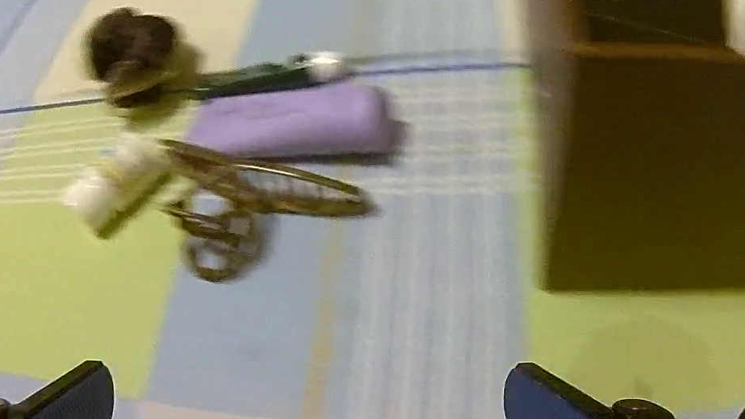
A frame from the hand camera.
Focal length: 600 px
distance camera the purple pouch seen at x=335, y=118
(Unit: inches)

about 10.1 in

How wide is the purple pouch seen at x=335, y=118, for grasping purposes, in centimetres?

about 3.2 cm

